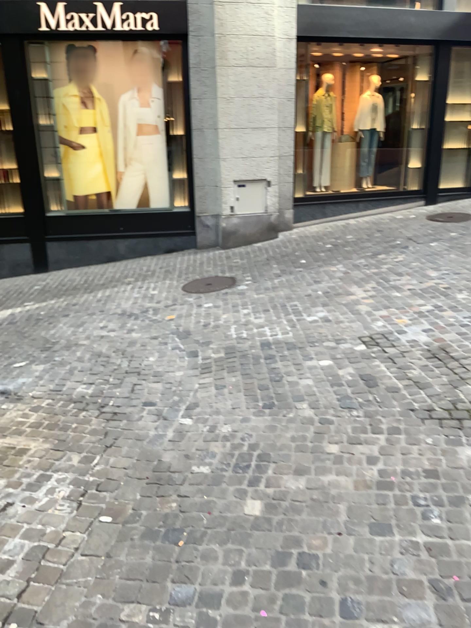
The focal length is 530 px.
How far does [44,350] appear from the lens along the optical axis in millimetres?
4738

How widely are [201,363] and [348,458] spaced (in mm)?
1812

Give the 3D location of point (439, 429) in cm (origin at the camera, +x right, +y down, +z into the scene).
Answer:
(114, 68, 293)

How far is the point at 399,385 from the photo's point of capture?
350 centimetres

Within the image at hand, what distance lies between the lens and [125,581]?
2.04 metres

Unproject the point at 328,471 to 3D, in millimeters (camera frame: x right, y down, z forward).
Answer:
(473, 823, 2643)

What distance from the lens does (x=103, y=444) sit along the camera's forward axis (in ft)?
10.0

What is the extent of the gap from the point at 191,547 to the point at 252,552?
0.86 feet

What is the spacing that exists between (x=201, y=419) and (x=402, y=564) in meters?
1.61

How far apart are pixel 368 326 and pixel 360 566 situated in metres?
2.81

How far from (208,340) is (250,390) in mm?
1152

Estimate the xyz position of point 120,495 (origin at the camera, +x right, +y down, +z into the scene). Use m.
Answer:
(-0.56, 0.92, 2.58)

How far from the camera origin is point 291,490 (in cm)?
251

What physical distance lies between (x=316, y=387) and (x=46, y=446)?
1760 millimetres

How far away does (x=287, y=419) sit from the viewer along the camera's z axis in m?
3.22

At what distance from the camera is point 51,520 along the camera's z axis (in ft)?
7.86

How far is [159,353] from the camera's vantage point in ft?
15.0

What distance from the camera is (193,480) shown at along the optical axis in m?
2.67
